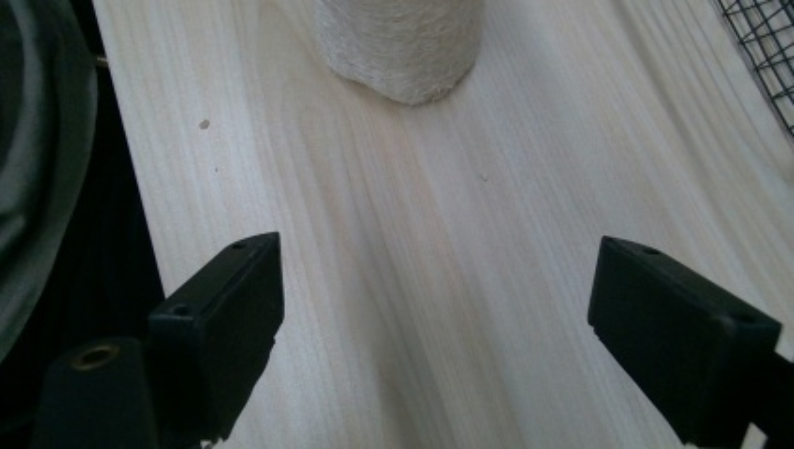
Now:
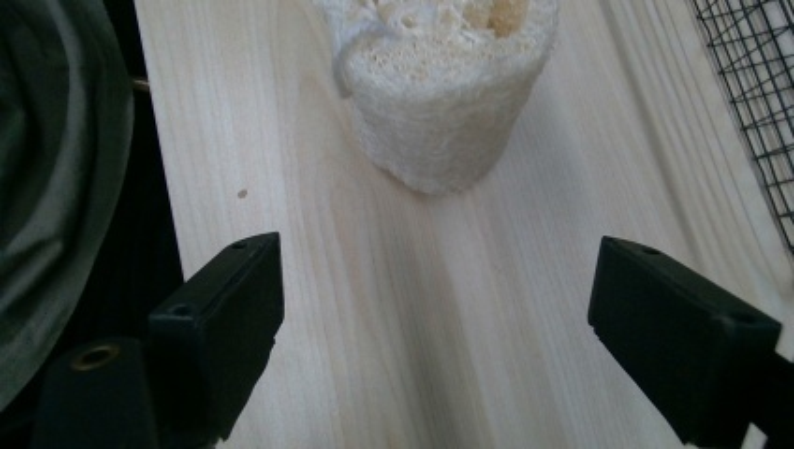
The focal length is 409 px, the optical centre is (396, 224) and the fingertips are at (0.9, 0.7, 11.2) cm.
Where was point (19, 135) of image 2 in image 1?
out of view
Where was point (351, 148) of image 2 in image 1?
[317, 69]
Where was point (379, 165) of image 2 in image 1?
[346, 76]
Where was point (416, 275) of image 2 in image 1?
[397, 191]
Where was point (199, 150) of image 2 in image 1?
[155, 84]
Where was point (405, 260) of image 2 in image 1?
[383, 178]
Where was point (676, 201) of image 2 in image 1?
[664, 94]
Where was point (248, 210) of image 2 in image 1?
[211, 140]
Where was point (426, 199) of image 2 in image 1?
[400, 110]
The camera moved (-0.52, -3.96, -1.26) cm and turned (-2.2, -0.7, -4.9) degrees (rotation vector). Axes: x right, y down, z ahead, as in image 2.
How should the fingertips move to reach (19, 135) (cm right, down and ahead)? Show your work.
Same point in image 1: out of view, so can't triangulate
Depth ≈ 22.6 cm
Right of the camera ≈ -21.0 cm
Down from the camera ≈ -5.0 cm
From the fingertips = (right, down, depth) − fingertips = (-21.0, -5.0, 22.6) − (0.9, 0.7, 11.2) = (-21.9, -5.7, 11.4) cm
Is that point where the fingertips would close? no
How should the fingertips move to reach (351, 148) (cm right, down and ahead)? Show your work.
Same point in image 1: (317, 69)
Lens distortion: small
Corrected for the turn = (317, 69) rotated by (2.2, 0.7, 4.9) degrees = (335, 45)
Parallax in y = 45 − 148 = -103 px
Pixels from centre = 45 − 224 = -179 px
Depth = (focal length × move down − pixels from centre × move ahead) / parallax = (409 × (-3.96) − (-179) × (-1.26)) / (-103) = (-1619.64 − 225.54) / (-103) = -1845.18 / (-103) = 17.9 cm
Right of the camera = (x − centre x) × depth / focal length = (351 − 396) × 17.9 / 409 = -2.0 cm
Down from the camera = (y − centre y) × depth / focal length = (148 − 224) × 17.9 / 409 = -3.3 cm
From the fingertips = (right, down, depth) − fingertips = (-2.0, -3.3, 17.9) − (0.9, 0.7, 11.2) = (-2.9, -4.0, 6.7) cm
Is that point where the fingertips would close? no
